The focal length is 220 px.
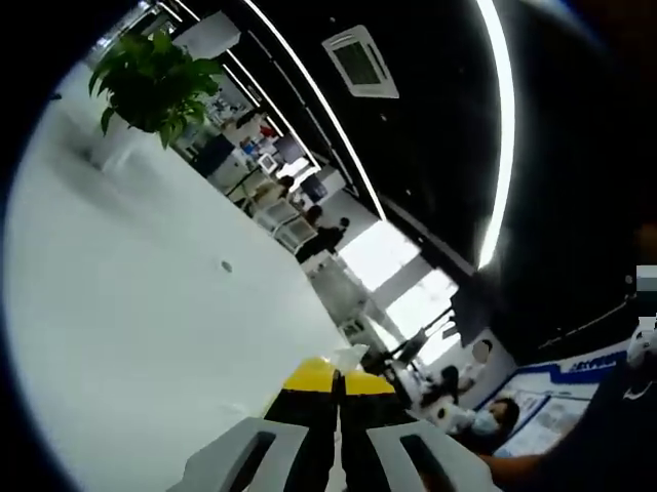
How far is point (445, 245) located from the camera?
415.8cm

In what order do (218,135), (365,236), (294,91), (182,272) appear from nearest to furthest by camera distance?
1. (182,272)
2. (218,135)
3. (294,91)
4. (365,236)

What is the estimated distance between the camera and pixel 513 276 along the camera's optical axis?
8.760 ft

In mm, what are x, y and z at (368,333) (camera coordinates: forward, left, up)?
(2330, -315, -735)

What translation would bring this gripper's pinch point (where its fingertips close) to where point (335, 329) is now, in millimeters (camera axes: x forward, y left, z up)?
(915, 19, -254)

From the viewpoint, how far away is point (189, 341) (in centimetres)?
26.6

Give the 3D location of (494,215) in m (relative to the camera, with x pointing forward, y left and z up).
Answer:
(1.816, -1.622, 0.544)

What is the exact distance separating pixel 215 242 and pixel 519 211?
2.84 metres

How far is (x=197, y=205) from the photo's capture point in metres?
0.59

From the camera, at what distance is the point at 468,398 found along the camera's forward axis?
305.8 cm

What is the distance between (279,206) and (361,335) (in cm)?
183.0

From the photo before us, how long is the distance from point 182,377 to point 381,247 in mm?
5584

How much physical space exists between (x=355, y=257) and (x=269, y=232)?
3.17 meters

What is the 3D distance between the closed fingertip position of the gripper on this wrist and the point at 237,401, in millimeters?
264

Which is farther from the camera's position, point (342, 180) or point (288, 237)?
point (342, 180)

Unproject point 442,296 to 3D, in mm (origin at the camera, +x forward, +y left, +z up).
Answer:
(4522, -2342, -664)

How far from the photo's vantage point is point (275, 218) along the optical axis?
106.66 inches

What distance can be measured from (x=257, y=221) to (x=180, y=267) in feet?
7.90

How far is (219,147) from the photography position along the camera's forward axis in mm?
2007

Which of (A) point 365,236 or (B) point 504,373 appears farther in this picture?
(A) point 365,236

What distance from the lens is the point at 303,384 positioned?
9.2 cm

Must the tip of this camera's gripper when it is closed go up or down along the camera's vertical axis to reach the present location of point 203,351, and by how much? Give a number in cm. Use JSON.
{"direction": "down", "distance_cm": 8.4}

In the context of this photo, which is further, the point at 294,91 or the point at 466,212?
the point at 294,91

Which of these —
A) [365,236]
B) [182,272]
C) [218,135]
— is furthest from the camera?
[365,236]

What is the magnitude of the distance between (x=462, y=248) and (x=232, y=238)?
409.2 cm

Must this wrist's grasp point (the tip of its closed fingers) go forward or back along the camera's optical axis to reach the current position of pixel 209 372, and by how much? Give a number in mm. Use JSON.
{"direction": "forward", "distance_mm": 137}

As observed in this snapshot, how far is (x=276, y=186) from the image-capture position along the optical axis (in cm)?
251.9
